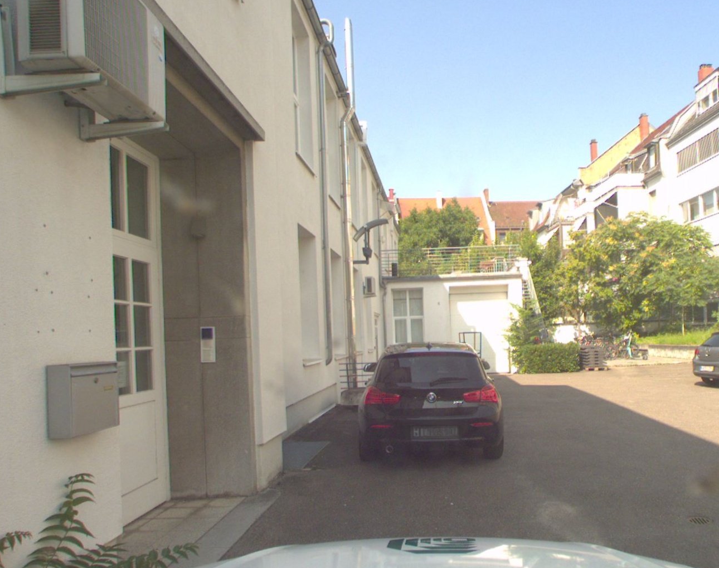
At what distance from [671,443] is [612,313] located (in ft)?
75.2

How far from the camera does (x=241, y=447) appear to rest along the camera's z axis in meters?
5.26

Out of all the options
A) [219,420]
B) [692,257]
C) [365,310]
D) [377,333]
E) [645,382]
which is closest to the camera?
[219,420]

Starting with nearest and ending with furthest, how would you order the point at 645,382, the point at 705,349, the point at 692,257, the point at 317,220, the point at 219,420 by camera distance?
the point at 219,420, the point at 317,220, the point at 705,349, the point at 645,382, the point at 692,257

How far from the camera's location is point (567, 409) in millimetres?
9591

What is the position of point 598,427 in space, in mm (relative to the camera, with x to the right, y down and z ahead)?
(3731, 2209, 7904)

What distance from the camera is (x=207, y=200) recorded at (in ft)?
18.1

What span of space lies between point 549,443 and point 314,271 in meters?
5.73

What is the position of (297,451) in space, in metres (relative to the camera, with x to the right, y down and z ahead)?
(-0.80, 2.22, 7.21)

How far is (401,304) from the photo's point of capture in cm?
2278

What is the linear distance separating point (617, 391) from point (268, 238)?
10155 mm

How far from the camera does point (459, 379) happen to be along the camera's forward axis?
606cm

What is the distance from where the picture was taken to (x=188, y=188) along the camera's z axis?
5.53 m

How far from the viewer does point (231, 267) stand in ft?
17.8

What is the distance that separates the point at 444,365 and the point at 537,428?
2.83 m

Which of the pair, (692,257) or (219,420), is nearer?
(219,420)

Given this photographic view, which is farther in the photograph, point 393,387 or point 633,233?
point 633,233

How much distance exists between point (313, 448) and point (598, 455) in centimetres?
370

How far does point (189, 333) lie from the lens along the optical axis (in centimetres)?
540

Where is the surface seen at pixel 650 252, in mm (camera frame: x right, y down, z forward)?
(14490, -1557, 25546)

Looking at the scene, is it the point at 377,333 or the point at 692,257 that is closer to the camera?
the point at 377,333

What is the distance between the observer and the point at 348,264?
45.5 feet

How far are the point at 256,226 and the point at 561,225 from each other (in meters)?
45.6
